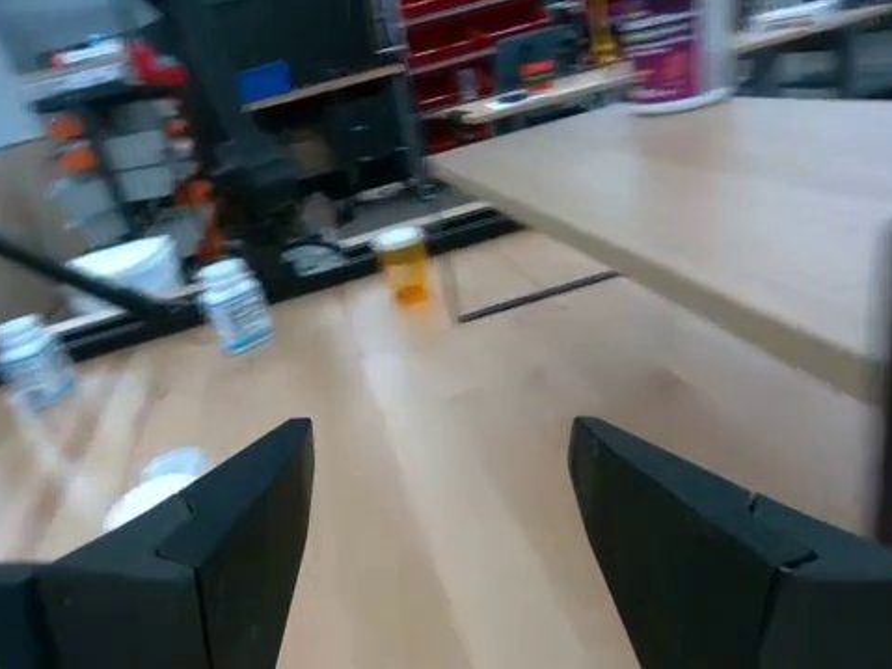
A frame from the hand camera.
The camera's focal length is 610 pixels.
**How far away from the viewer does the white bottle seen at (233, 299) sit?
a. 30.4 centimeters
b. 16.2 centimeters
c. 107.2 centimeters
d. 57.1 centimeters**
d

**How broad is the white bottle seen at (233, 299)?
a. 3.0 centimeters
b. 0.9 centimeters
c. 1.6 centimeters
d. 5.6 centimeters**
d

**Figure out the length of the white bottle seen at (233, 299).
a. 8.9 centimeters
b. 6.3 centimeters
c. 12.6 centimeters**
a

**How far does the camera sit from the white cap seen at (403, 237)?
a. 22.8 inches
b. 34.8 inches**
a

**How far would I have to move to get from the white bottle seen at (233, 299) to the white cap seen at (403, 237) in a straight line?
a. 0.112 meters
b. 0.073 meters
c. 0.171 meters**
c

